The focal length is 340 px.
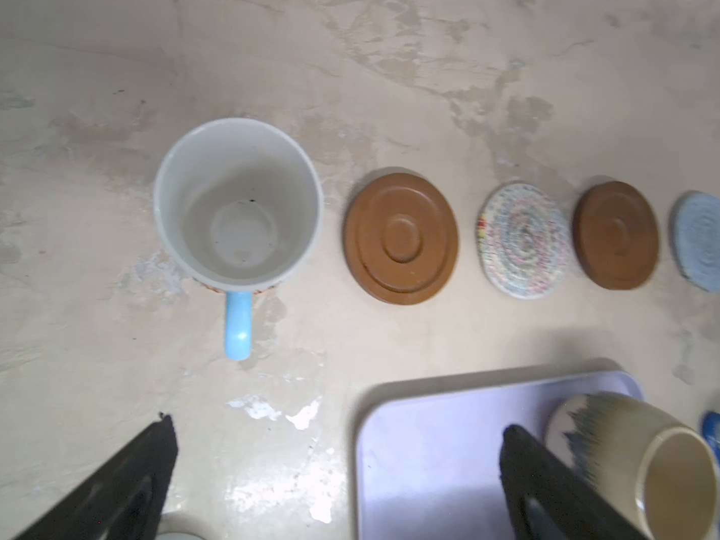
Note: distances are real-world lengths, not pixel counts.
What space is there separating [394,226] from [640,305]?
0.961ft

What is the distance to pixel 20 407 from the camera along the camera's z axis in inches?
8.66

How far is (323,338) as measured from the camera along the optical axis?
11.11 inches

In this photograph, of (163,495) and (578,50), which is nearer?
(163,495)

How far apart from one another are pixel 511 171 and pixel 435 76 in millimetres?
116

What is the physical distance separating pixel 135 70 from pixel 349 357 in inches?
10.84

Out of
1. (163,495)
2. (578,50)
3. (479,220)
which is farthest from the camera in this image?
(578,50)

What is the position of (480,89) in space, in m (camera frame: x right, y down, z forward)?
(0.121, -0.171, 0.342)

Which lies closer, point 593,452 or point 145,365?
point 145,365

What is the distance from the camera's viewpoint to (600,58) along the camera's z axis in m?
0.39

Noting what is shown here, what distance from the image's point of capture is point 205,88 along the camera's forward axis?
10.44 inches

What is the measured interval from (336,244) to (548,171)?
0.24 meters

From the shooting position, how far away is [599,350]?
364 mm

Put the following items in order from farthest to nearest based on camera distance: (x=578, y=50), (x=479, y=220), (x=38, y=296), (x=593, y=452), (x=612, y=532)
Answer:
(x=578, y=50) > (x=479, y=220) > (x=593, y=452) > (x=38, y=296) > (x=612, y=532)

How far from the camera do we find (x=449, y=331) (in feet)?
1.04

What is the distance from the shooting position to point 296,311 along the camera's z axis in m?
0.28

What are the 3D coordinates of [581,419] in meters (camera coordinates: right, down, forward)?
(0.173, 0.109, 0.285)

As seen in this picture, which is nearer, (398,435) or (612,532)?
(612,532)

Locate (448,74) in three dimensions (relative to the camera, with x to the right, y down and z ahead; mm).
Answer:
(87, -181, 333)

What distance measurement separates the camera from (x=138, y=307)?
24.4 centimetres

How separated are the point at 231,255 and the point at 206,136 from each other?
0.370 feet

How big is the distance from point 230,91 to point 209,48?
3.8cm

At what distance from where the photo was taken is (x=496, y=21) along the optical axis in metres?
0.35
